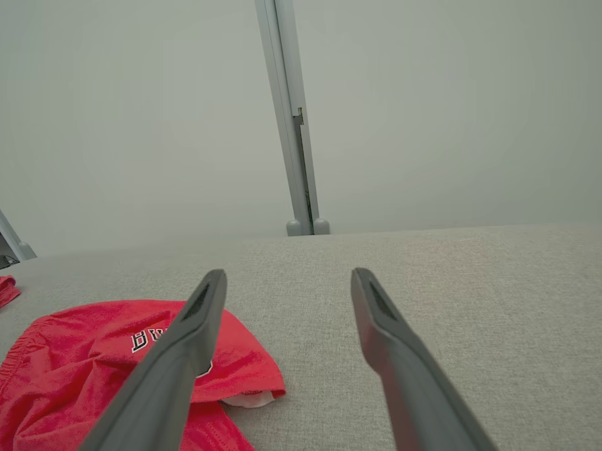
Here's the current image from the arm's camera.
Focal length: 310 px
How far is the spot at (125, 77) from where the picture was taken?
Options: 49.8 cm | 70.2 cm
70.2 cm
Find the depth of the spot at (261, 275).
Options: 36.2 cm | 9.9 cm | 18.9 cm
36.2 cm
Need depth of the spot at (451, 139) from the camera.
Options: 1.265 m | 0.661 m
0.661 m
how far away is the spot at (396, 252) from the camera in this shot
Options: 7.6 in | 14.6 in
14.6 in
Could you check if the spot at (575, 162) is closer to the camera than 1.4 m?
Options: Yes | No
Yes
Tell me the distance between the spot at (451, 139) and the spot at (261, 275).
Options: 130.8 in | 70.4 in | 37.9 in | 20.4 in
20.4 in
